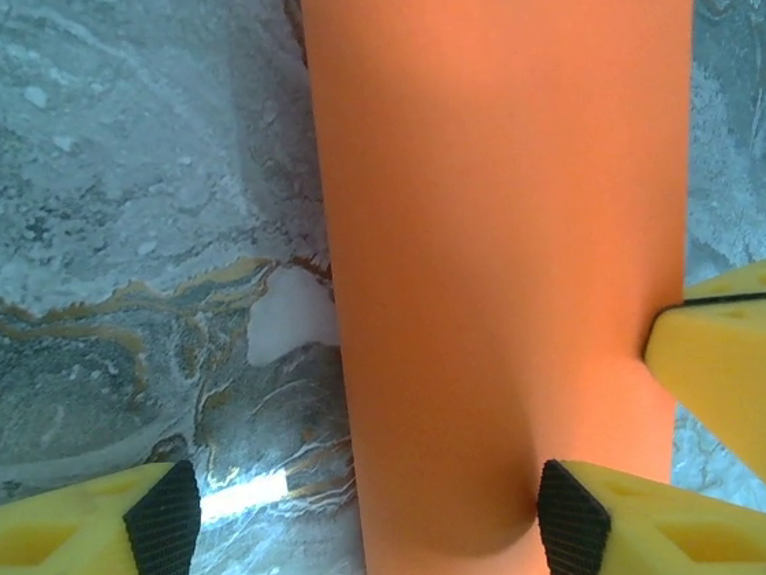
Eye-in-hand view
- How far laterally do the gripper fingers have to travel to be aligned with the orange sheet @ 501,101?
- right 0.020 m
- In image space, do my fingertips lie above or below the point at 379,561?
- above
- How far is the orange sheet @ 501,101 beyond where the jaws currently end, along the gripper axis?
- about 0.016 m
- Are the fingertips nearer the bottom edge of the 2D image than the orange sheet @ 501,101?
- yes
